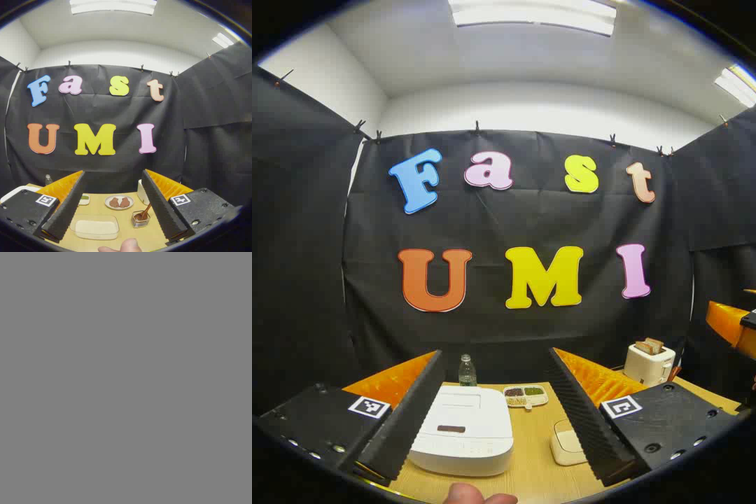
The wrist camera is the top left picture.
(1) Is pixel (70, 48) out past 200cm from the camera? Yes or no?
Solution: no
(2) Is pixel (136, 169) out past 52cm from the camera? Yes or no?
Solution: yes
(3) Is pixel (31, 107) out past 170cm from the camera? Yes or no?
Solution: no
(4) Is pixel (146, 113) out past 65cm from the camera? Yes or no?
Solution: yes
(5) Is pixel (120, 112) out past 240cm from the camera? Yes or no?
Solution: no
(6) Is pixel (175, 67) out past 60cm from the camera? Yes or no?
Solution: yes
